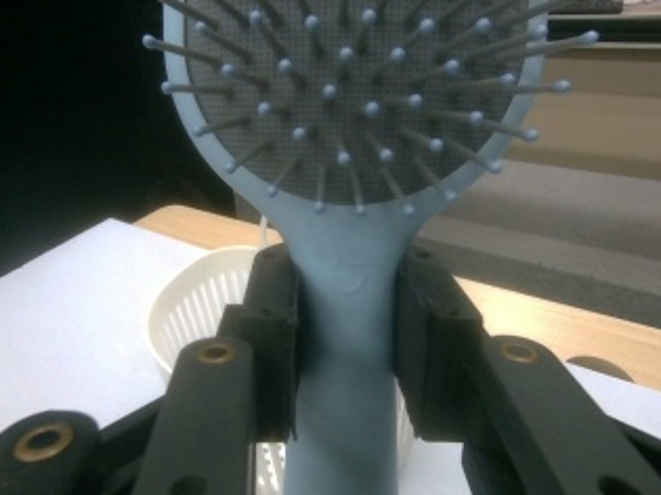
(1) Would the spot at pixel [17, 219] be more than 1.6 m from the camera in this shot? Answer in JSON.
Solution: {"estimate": false}
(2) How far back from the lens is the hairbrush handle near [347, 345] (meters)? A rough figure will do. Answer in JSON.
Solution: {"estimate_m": 0.09}
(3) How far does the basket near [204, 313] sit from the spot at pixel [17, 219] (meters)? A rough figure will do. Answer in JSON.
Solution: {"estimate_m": 0.98}
